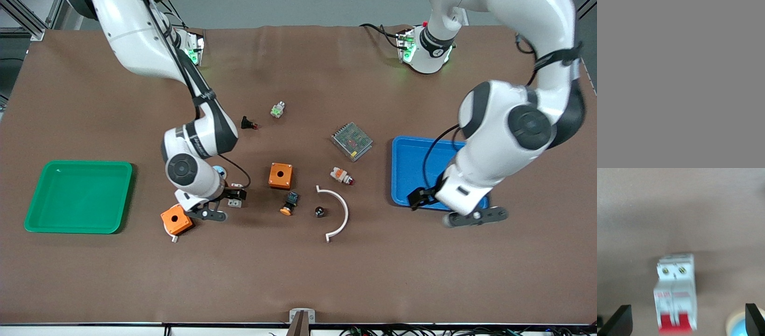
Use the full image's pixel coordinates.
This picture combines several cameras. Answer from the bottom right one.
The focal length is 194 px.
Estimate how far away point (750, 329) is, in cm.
13.2
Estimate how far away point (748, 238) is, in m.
0.235
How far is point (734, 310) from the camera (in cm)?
25.8
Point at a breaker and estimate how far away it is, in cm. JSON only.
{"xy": [675, 297], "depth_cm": 18.6}
